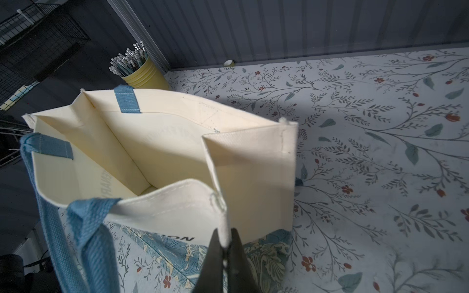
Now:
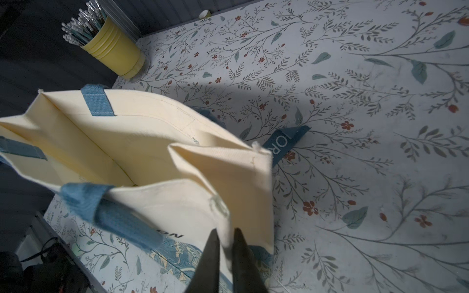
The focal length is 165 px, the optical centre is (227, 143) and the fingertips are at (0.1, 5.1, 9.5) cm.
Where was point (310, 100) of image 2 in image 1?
[315, 159]
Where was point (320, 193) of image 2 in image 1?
[319, 250]
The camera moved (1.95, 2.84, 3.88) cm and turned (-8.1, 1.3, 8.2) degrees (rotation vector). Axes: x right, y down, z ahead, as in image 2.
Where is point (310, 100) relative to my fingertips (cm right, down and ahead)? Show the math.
In image 1: (315, 159)
Lens distortion: small, but non-square pixels can throw off triangulation
Depth ≈ 28.2 cm
Right of the camera ≈ 14.3 cm
Down from the camera ≈ -7.0 cm
From the fingertips = (right, down, depth) - fingertips = (14.3, -7.0, 28.2) - (0.1, 5.1, 9.5) = (14.2, -12.1, 18.7) cm
Between the fingers? no
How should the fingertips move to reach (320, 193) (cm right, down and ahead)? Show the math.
In image 1: (319, 250)
Lens distortion: small, but non-square pixels can throw off triangulation
Depth ≈ 22.9 cm
Right of the camera ≈ 13.0 cm
Down from the camera ≈ 6.5 cm
From the fingertips = (right, down, depth) - fingertips = (13.0, 6.5, 22.9) - (0.1, 5.1, 9.5) = (12.9, 1.4, 13.4) cm
Between the fingers? no
